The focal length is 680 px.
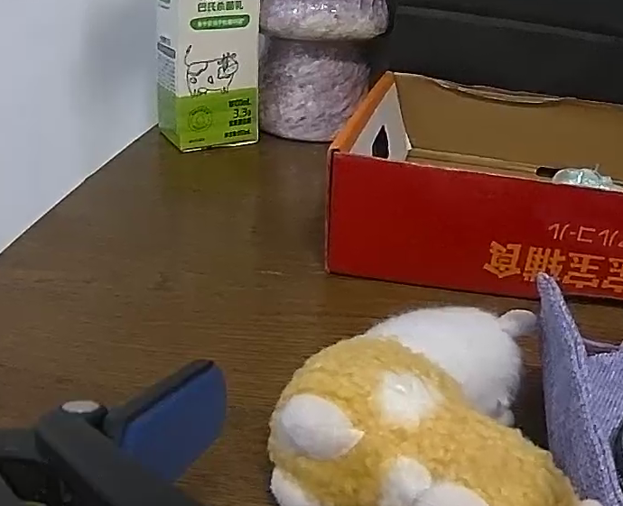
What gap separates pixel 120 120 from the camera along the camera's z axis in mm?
739

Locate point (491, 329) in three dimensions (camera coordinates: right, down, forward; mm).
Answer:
(67, 30, 247)

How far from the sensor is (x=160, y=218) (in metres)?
0.44

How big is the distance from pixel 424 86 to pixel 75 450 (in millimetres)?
491

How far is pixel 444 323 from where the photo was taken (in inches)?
9.71

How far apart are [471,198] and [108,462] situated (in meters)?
0.28

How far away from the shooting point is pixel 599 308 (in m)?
0.34

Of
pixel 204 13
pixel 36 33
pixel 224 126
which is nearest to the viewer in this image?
pixel 204 13

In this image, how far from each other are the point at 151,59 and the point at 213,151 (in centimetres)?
21.4

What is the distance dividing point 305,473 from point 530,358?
0.498ft

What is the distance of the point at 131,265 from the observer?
0.38 metres

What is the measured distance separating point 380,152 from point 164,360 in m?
0.22

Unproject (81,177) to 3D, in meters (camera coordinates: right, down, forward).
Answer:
(-0.280, -0.086, 0.779)

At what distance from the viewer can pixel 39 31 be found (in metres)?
0.71

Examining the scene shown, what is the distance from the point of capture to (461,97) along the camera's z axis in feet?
1.74

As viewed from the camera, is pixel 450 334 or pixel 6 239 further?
pixel 6 239

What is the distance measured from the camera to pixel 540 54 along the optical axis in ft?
1.70

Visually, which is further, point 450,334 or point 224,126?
point 224,126

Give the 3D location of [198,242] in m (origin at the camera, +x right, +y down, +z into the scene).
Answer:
(-0.069, -0.006, 0.407)

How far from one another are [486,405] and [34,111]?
69.6 centimetres

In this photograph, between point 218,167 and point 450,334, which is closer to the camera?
point 450,334

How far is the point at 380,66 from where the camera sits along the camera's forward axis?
566mm

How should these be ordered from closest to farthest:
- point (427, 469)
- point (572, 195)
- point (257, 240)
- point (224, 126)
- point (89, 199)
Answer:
1. point (427, 469)
2. point (572, 195)
3. point (257, 240)
4. point (89, 199)
5. point (224, 126)
